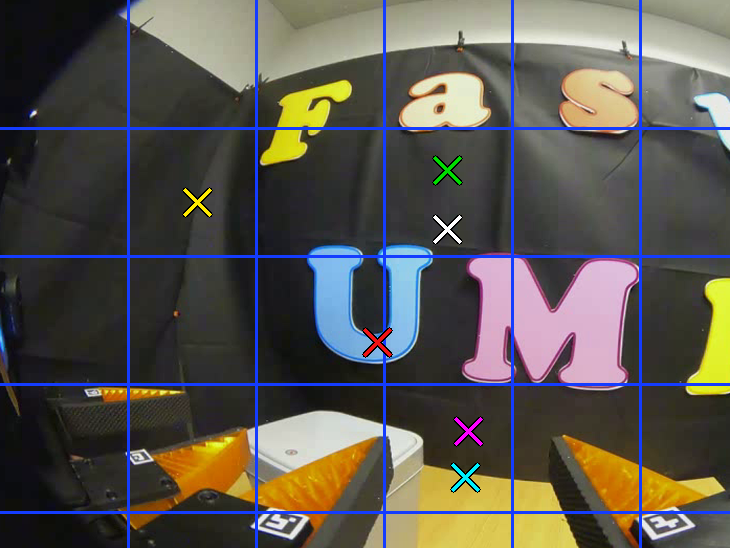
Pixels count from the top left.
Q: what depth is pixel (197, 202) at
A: Somewhere near 37.8 in.
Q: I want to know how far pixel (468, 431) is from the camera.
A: Depth: 26.9 in.
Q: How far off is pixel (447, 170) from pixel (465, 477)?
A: Somewhere around 34.1 in.
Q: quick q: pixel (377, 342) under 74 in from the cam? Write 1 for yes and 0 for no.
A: 1
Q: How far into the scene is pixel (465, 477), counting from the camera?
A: It's roughly 26.6 in from the lens.
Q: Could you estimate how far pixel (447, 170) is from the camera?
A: It's roughly 29.3 in from the lens.
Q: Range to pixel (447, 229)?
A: Depth: 28.6 in.
